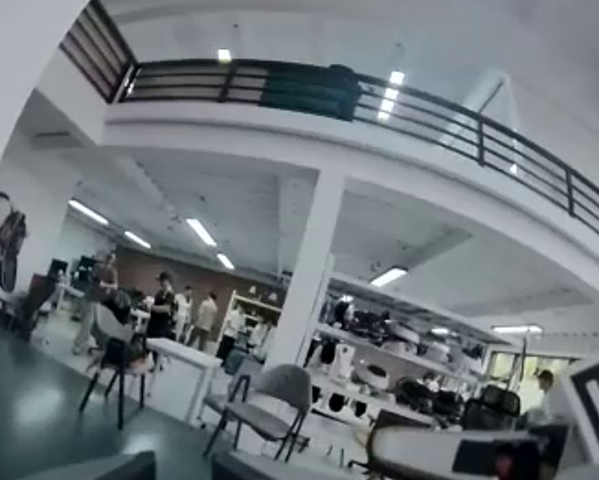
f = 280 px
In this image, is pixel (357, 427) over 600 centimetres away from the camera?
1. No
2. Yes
1. No
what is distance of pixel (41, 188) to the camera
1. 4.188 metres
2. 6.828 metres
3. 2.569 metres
3. 2.569 metres
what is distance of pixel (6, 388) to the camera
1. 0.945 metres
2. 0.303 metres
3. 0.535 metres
1. 0.945 metres
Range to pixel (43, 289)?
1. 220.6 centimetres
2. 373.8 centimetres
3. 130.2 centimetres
1. 220.6 centimetres
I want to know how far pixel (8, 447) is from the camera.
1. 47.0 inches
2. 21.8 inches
2. 21.8 inches
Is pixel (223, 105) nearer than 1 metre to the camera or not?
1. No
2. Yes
1. No
